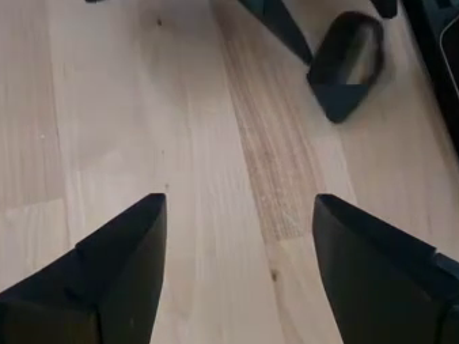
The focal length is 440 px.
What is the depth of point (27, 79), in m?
0.247
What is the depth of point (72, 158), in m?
0.231
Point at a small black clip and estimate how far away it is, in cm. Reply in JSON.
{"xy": [340, 97], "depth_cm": 20.7}
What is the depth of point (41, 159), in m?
0.233
